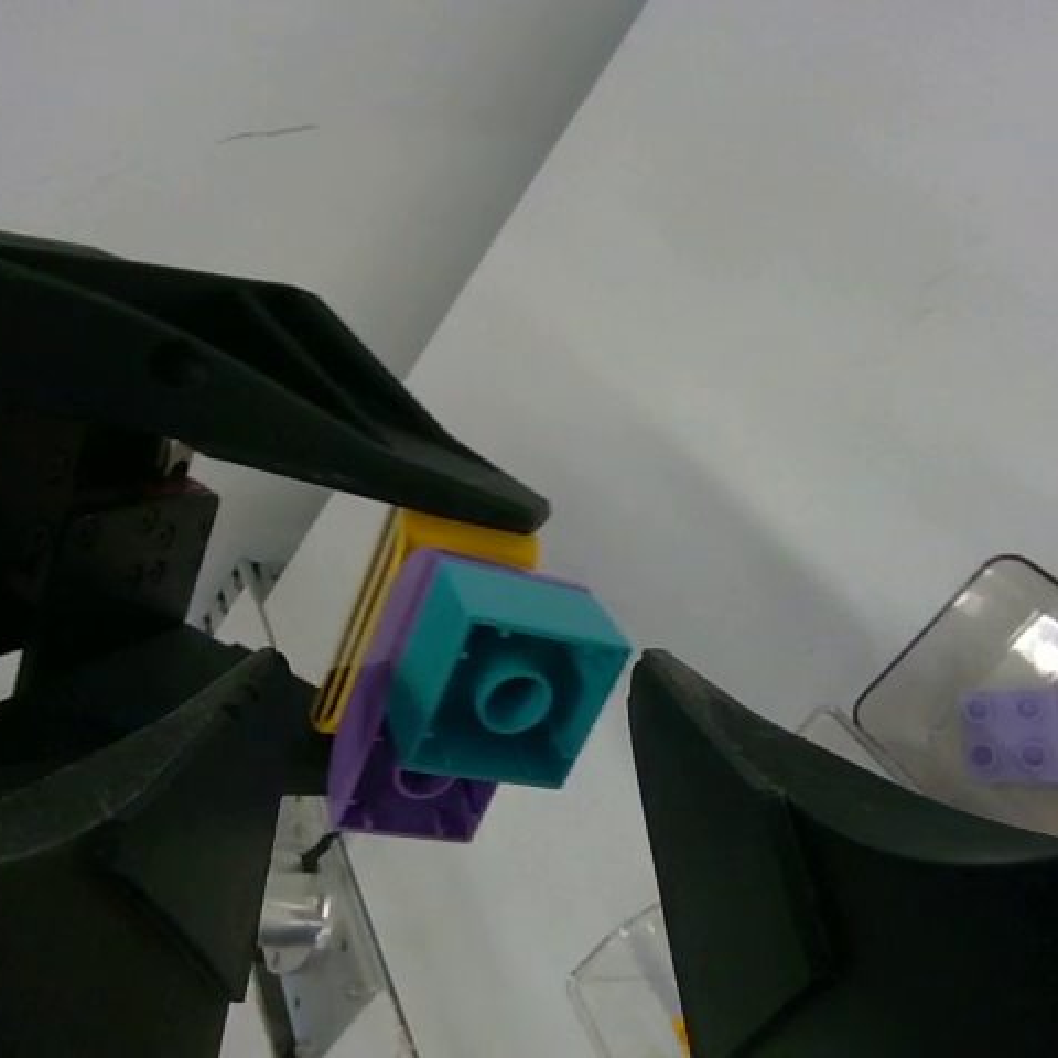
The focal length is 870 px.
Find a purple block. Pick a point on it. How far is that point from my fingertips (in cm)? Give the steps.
Where the fingertips would meet: pixel (459, 671), depth ≈ 14.9 cm
Purple block: pixel (1017, 732), depth ≈ 29.1 cm
Ahead = object depth - fingertip depth = 29.1 - 14.9 = 14.2 cm
Right of the fingertips ≈ 18.7 cm
Down from the fingertips ≈ 4.4 cm
Distance = √(ahead² + right² + down²) = √(14.2² + 18.7² + 4.4²) = 23.9 cm
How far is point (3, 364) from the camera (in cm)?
12.6
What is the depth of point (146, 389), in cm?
14.1
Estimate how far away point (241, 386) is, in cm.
14.9
